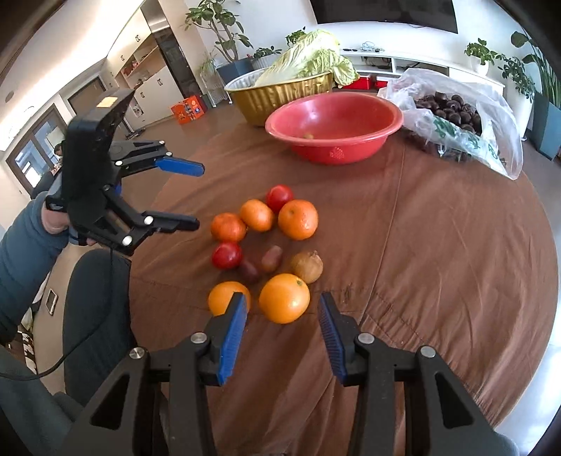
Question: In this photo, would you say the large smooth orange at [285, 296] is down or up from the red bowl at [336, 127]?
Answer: down

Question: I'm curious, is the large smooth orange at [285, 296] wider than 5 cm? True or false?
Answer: False.

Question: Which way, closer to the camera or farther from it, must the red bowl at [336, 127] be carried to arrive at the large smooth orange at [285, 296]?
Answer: closer

